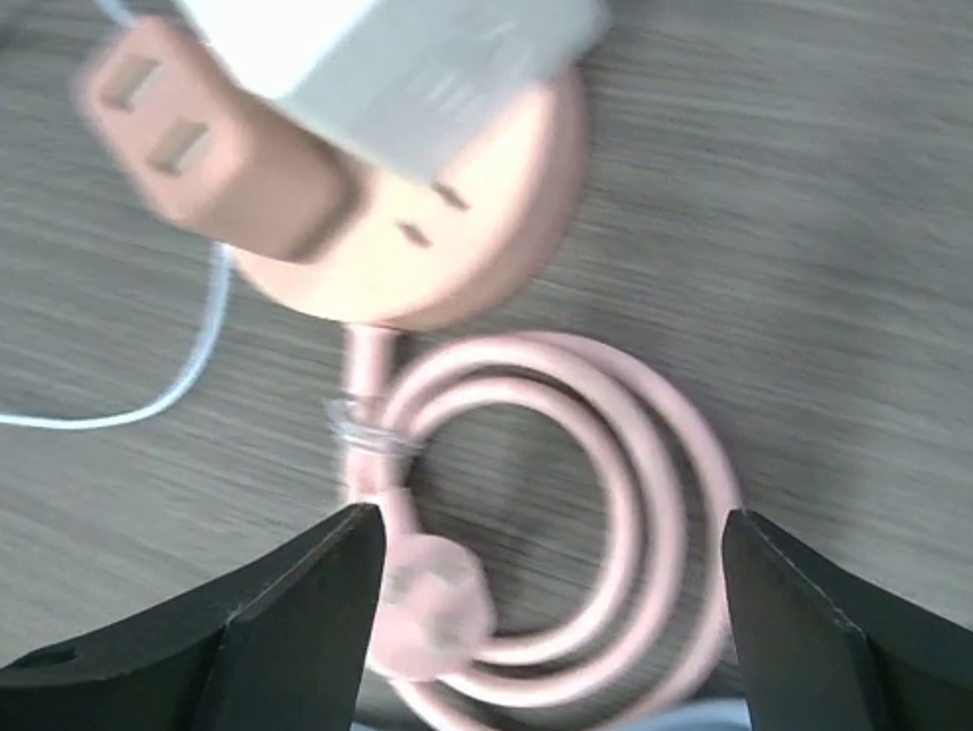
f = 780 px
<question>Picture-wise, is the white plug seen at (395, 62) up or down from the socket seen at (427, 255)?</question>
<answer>up</answer>
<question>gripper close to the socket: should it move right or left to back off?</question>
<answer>right</answer>
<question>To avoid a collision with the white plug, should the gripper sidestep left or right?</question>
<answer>right</answer>
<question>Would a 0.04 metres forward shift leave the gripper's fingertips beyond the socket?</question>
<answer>no</answer>
